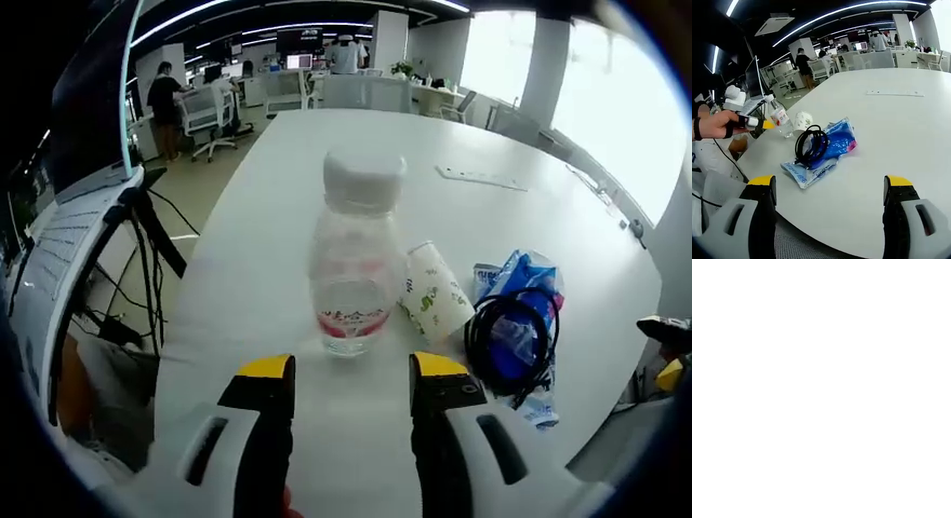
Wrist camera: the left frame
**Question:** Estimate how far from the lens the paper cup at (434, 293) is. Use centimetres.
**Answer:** 18

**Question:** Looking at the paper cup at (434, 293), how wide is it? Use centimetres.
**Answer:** 5

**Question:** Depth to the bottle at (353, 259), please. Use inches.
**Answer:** 4

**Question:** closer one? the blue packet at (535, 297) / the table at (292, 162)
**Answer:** blue packet

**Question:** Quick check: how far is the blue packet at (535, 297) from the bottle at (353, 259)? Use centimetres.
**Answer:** 26

